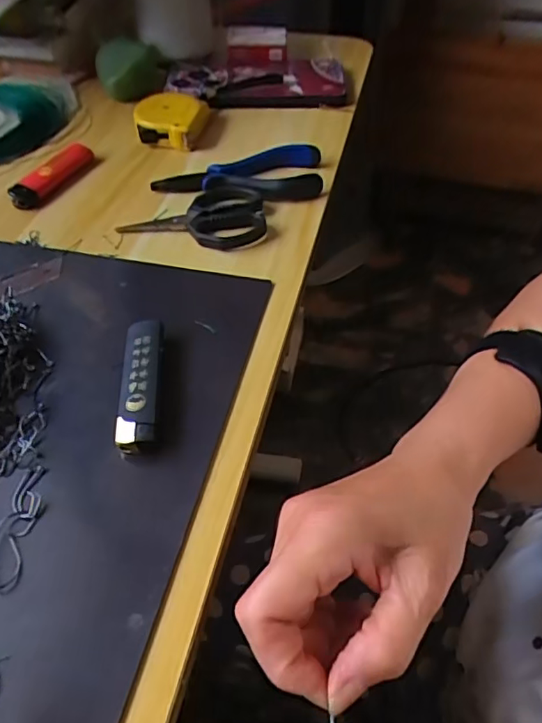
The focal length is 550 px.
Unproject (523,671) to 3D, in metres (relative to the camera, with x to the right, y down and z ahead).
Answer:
(0.157, 0.193, 0.343)

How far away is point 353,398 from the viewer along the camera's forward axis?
50.95 inches

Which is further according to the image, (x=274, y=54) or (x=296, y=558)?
(x=274, y=54)

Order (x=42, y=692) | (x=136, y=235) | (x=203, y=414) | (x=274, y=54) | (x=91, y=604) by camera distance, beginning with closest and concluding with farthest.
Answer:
1. (x=42, y=692)
2. (x=91, y=604)
3. (x=203, y=414)
4. (x=136, y=235)
5. (x=274, y=54)

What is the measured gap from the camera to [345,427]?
4.183ft

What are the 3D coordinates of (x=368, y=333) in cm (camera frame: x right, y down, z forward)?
(25.7, -7.5, 145.7)

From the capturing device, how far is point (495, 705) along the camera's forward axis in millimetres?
350

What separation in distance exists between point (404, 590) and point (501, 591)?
224mm

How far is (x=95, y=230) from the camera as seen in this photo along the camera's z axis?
1.243ft

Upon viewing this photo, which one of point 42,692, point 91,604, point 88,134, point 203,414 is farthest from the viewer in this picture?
point 88,134

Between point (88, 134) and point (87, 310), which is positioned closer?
point (87, 310)

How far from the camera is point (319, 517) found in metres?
0.225

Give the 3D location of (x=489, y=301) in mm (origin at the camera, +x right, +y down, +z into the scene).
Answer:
(598, -165, 1506)

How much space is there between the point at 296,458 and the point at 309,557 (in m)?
0.964

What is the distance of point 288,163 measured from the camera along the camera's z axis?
1.382ft

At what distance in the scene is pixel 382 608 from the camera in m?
0.224

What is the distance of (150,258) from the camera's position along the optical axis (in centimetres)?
35.6

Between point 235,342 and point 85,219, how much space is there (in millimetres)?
161

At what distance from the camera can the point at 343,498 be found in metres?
0.233

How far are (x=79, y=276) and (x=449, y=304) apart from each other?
1.318 metres

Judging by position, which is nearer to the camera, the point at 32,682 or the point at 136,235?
the point at 32,682

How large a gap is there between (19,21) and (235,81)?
200 millimetres

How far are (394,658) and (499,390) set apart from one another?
0.160 m
